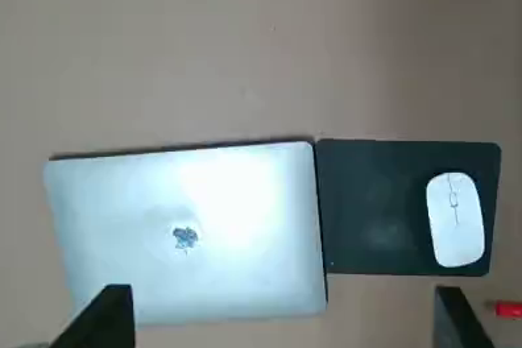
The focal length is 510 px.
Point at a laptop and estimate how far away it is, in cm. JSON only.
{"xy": [211, 231], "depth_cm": 58.9}
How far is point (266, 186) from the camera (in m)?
0.576
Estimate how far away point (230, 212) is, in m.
0.584
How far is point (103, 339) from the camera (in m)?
0.121
